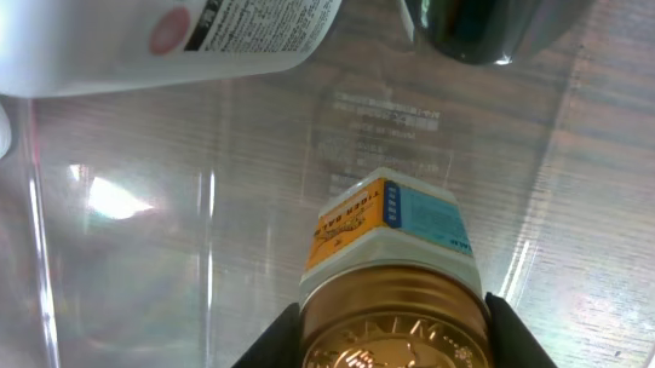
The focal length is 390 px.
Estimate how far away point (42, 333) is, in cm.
18.0
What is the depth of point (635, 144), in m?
0.128
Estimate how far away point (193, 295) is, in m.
0.165
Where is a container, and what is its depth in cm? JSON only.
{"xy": [396, 345], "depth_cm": 7.3}
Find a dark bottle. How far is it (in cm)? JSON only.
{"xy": [493, 11], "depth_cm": 12.0}
